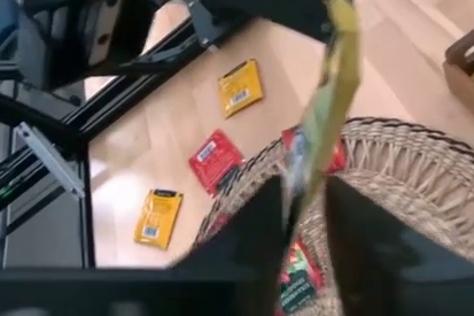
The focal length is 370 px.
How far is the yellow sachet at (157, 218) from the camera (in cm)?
47.8
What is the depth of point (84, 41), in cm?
15.9
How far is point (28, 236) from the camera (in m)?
2.054
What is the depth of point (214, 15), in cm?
58.8
